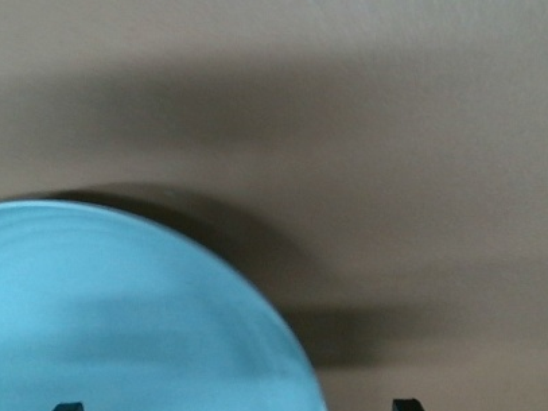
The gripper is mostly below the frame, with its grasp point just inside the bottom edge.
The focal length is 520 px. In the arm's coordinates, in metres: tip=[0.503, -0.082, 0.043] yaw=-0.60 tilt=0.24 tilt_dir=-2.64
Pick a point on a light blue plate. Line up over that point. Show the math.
Light blue plate: at (7, 310)
Where the gripper would land: (259, 328)
Gap right in the picture ≈ -0.107 m
Gap up in the picture ≈ 0.003 m
Picture right, in the arm's axes = (cos(yaw), sin(yaw)) = (cos(-0.60), sin(-0.60)) = (0.825, -0.565)
Picture up, in the arm's axes = (-sin(yaw), cos(yaw)) = (0.565, 0.825)
Move = gap right × picture right + gap up × picture up = -0.107 × (0.825, -0.565) + 0.003 × (0.565, 0.825) = (-0.087, 0.063) m
Target = tip + move = (0.503, -0.082) + (-0.087, 0.063) = (0.416, -0.019) m
Distance to move = √((-0.087)² + 0.063²) = 0.107 m
Lined up already (within 0.02 m)? 0.107 ≥ 0.02, so no
